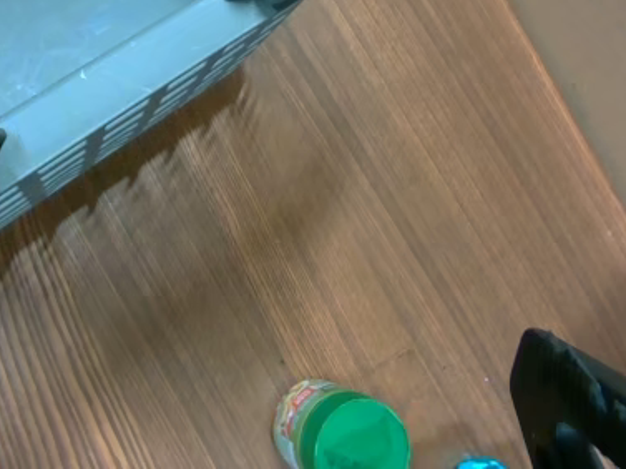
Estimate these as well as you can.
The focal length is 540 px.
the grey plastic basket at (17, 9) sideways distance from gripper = Left 0.17 metres
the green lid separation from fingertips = 0.28 metres
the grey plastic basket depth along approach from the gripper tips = 0.33 metres
